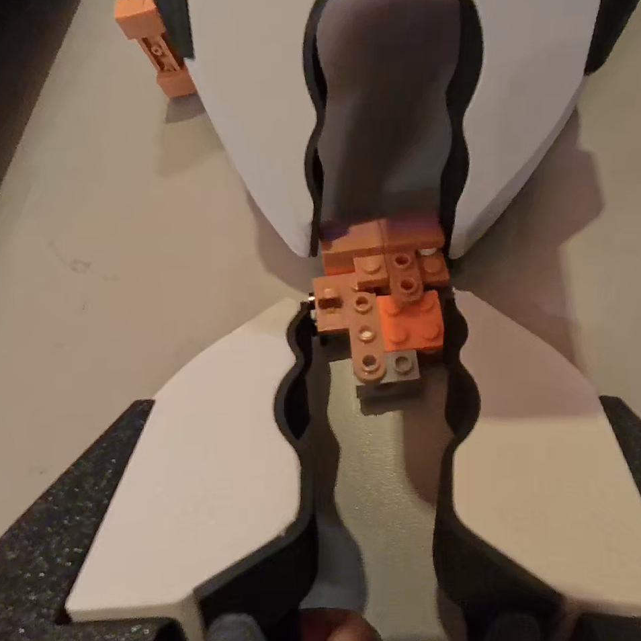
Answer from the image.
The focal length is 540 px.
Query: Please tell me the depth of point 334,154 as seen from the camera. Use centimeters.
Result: 17.2 centimeters
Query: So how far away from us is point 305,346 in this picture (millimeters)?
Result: 125 millimeters
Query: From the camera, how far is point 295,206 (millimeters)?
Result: 130 millimeters
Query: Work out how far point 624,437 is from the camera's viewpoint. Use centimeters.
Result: 7.9 centimeters
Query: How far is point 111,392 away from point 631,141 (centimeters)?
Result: 16.9 centimeters
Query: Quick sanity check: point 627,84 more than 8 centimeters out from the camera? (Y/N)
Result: Y
